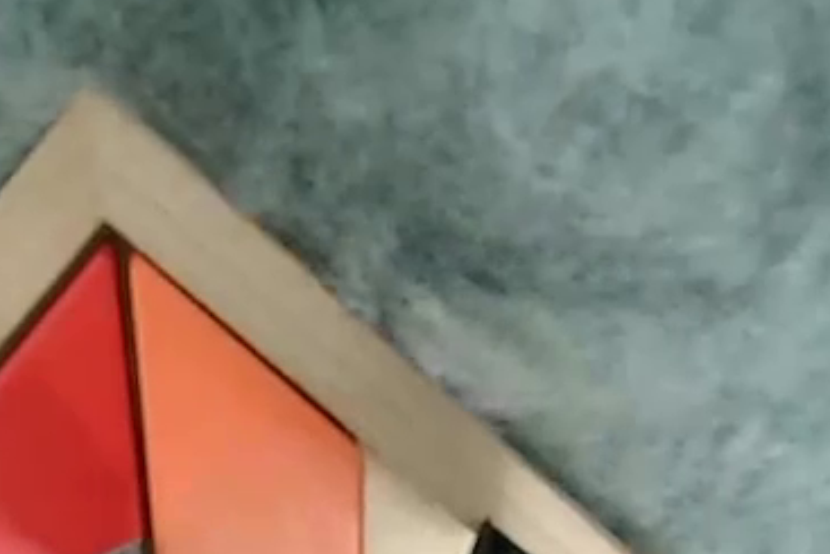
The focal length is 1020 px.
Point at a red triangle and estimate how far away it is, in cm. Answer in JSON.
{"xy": [26, 491], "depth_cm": 11.8}
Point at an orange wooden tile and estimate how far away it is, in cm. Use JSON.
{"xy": [256, 475], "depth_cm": 11.8}
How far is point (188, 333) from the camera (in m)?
0.11
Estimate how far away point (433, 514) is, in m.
0.13
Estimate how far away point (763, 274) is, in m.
0.12
